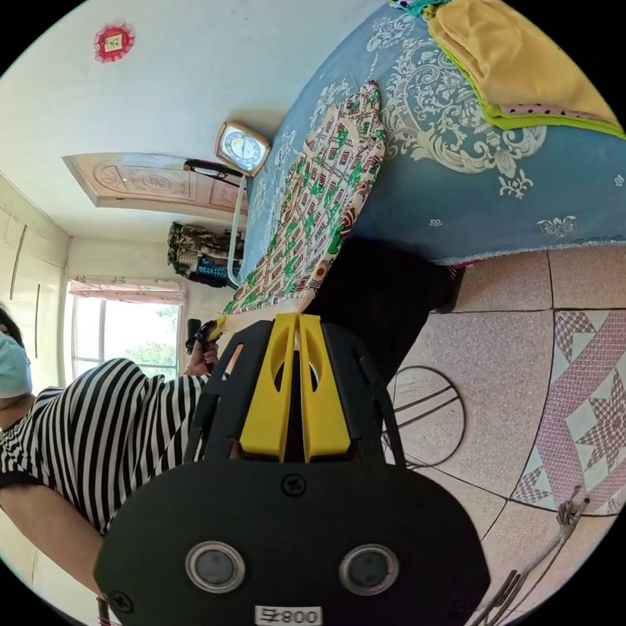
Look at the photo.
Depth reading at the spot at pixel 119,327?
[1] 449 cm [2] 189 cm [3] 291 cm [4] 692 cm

3

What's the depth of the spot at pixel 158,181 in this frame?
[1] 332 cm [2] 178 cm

2

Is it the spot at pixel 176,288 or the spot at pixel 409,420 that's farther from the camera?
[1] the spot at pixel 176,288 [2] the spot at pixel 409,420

1

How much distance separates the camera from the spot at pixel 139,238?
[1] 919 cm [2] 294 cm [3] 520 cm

2

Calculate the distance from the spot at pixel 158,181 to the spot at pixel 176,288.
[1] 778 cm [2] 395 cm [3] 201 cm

3

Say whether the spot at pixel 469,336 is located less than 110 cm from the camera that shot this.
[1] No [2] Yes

2

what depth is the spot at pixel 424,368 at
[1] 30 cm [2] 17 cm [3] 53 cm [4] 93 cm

4

